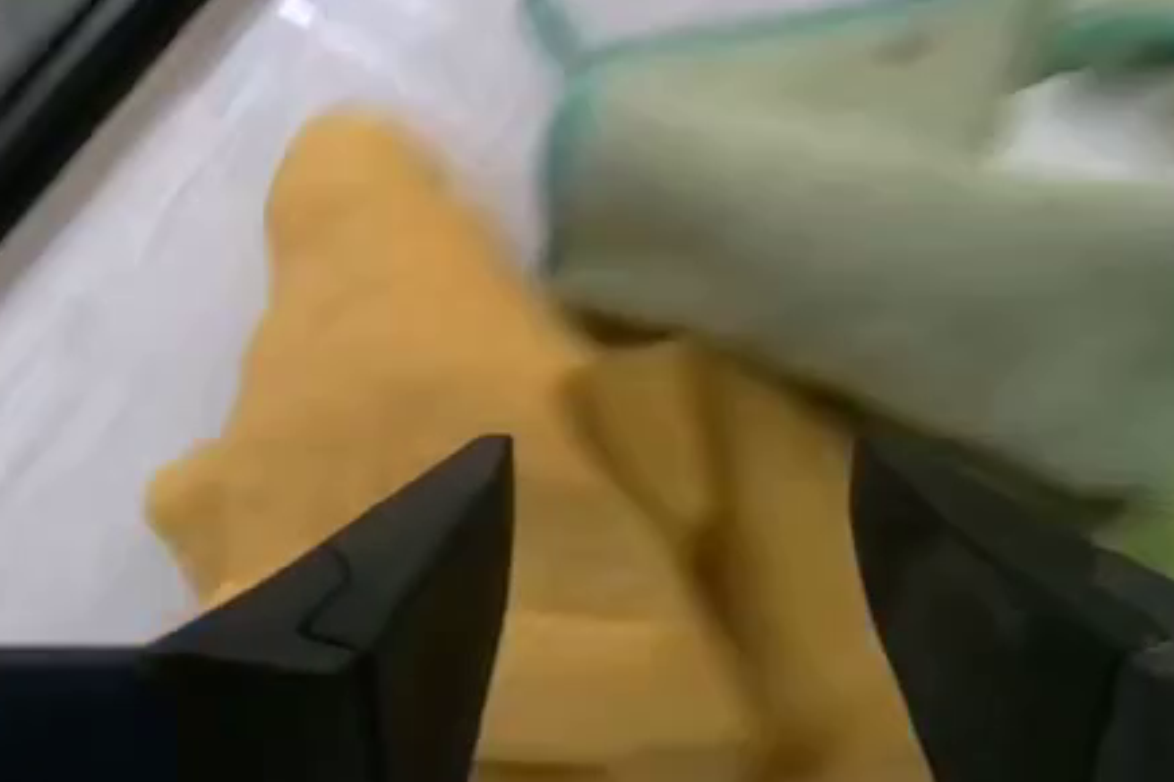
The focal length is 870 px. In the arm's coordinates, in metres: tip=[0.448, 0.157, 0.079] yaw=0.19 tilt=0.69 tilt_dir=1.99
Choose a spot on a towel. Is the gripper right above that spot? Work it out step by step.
Towel: pixel (694, 683)
Where the gripper would land: (716, 509)
Gap right in the image ≈ -0.004 m
Gap up in the image ≈ -0.026 m
Image right, in the arm's axes = (cos(yaw), sin(yaw)) = (cos(0.19), sin(0.19)) = (0.982, 0.189)
Image up, in the arm's axes = (-sin(yaw), cos(yaw)) = (-0.189, 0.982)
Move = gap right · image right + gap up · image up = -0.004 · (0.982, 0.189) + (-0.026) · (-0.189, 0.982) = (0.001, -0.026) m
New position = tip + move = (0.448, 0.157) + (0.001, -0.026) = (0.449, 0.131) m
Length of the move = √(0.001² + (-0.026)²) = 0.026 m
Lined up (within 0.02 m)? 0.026 ≥ 0.02, so no
